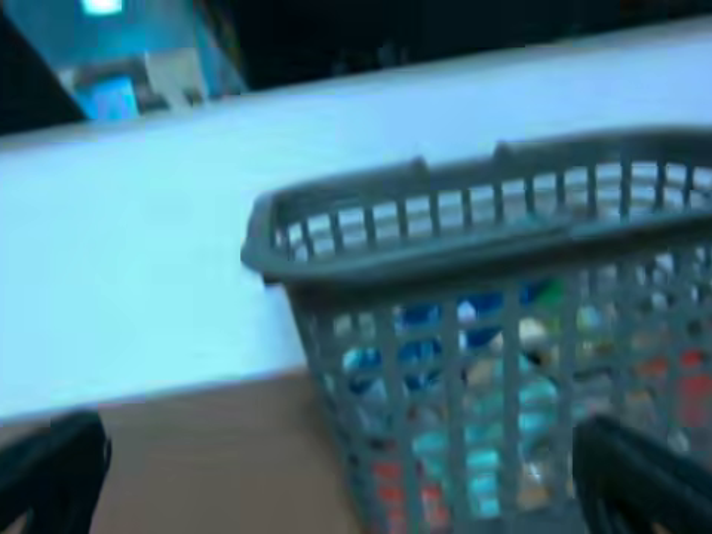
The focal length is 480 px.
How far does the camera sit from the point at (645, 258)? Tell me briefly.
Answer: The point at (645, 258) sits about 27.3 centimetres away.
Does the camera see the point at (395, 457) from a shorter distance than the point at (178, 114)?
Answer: Yes.
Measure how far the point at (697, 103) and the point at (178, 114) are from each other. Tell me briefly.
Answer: About 64.1 centimetres.
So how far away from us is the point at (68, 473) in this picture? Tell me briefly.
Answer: Maybe 8.1 centimetres.
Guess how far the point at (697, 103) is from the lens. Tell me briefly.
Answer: It's about 61.0 centimetres away.
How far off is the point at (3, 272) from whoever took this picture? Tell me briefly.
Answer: 59.5 centimetres or so.
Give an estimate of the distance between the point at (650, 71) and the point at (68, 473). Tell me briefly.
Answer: The distance is about 70.7 centimetres.
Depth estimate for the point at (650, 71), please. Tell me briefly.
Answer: I'd estimate 59.2 centimetres.
